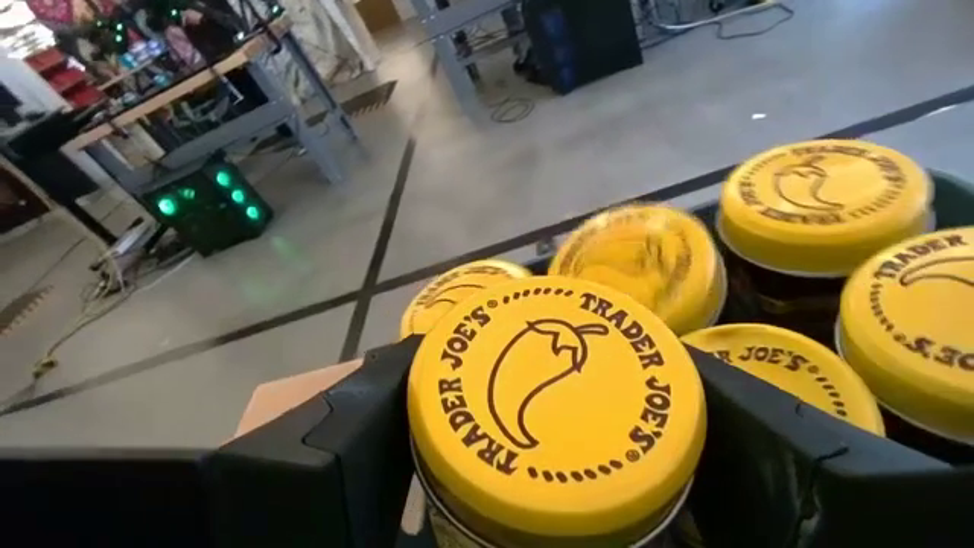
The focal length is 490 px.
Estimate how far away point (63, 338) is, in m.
2.725
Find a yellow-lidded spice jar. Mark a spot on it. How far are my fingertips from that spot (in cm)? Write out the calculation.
Where the fingertips would meet: at (537, 365), depth ~ 11.0 cm
Yellow-lidded spice jar: at (556, 399), depth ~ 7.7 cm
Ahead = object depth - fingertip depth = 7.7 - 11.0 = -3.3 cm
Right of the fingertips ~ 0.0 cm
Down from the fingertips ~ 0.0 cm
Total distance = sqrt(ahead**2 + right**2 + down**2) = sqrt((-3.3)**2 + 0.0**2 + 0.0**2) = 3.3 cm
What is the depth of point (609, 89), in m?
2.326
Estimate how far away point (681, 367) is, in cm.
8.1
